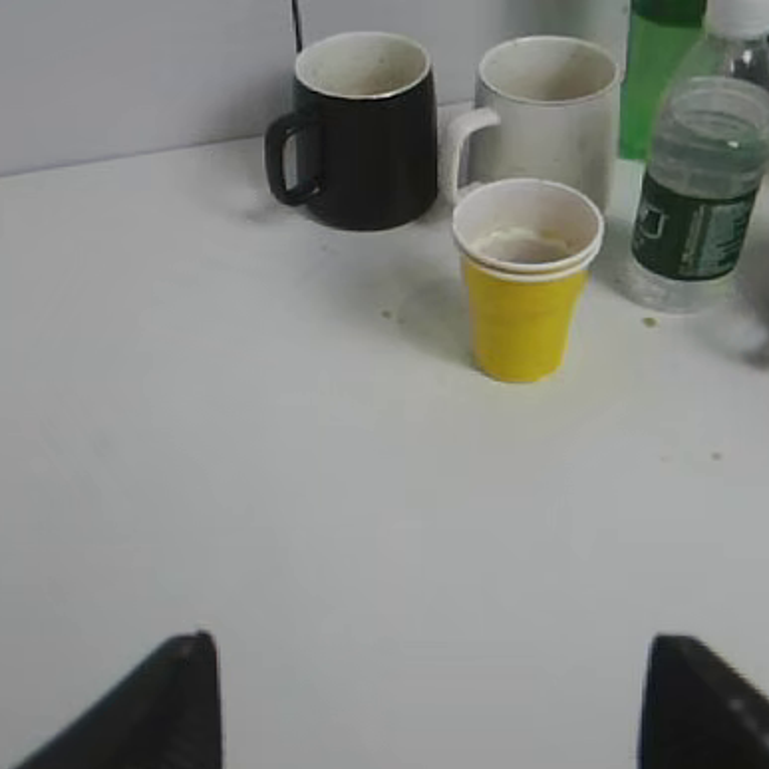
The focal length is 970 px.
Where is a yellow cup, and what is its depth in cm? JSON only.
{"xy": [527, 233], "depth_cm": 50.0}
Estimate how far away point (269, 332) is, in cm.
54.0
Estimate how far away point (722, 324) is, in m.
0.540
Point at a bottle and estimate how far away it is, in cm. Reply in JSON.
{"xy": [716, 120], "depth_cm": 47.0}
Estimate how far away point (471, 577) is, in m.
0.424
